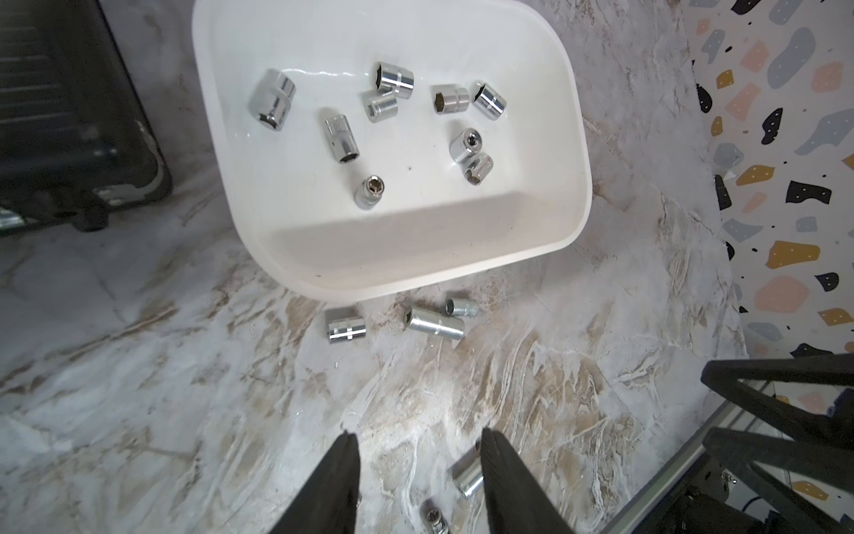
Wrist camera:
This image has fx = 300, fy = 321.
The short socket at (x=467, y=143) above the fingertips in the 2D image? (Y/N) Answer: Y.
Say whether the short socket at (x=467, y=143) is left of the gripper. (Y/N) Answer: N.
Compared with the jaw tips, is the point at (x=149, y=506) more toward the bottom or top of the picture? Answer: The point at (x=149, y=506) is nearer the bottom of the picture than the jaw tips.
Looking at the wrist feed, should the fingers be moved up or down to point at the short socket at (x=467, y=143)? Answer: The gripper should go up.
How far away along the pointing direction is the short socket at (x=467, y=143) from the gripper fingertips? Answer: Looks like 19.2 centimetres.
